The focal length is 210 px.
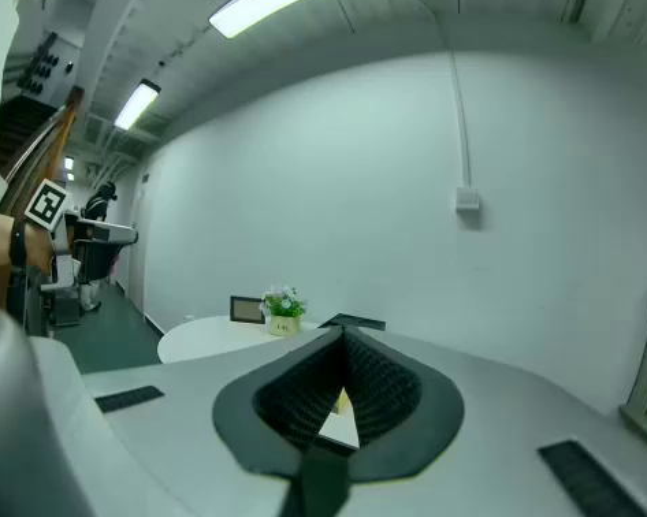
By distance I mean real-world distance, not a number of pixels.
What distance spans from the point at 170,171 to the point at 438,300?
2.739 meters

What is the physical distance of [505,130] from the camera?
21.65 inches

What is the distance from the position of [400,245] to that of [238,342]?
70.6 cm

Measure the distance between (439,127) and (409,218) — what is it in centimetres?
43.1

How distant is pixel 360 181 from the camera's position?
2.880ft

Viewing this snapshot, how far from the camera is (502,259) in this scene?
60.2 centimetres

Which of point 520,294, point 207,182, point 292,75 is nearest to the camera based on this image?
point 520,294

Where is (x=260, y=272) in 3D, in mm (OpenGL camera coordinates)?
(-359, -85, -1173)

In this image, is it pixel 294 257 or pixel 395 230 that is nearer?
pixel 395 230

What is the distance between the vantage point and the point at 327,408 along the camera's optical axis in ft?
0.336

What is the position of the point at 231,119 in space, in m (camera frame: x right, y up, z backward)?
(-0.779, 1.098, -1.396)

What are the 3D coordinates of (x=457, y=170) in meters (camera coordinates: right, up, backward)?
(0.534, 0.343, -0.669)

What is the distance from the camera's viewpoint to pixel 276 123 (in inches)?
44.94

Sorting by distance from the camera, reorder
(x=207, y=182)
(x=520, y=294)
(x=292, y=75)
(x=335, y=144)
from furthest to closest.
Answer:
1. (x=207, y=182)
2. (x=292, y=75)
3. (x=335, y=144)
4. (x=520, y=294)

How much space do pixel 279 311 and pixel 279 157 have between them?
2.814ft

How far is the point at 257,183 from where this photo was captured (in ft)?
3.933

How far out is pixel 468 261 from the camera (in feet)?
2.192

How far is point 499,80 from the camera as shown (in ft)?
1.701

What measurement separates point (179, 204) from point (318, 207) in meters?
1.559

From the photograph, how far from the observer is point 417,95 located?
723 mm

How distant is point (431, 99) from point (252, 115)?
122.5 cm

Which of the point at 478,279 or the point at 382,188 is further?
the point at 382,188

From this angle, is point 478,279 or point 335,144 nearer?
point 478,279
